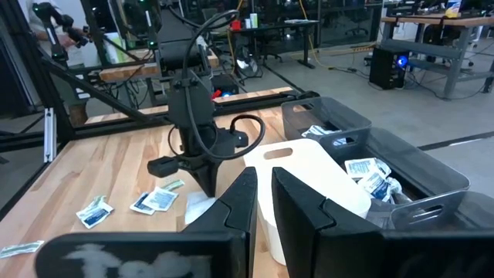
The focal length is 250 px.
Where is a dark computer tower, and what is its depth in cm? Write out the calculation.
Position in the image: (390, 59)
Edge pixels: (385, 89), (391, 49)
Span in the image = √((391 - 385)² + (89 - 49)²) = 40 px
Actual span ≈ 47.3 cm
Depth = focal length · actual span / span in the image = 250 · 47.3 / 40 = 295.6 cm
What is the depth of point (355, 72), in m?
3.805
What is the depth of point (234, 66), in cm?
381.3
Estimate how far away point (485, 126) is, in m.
2.152
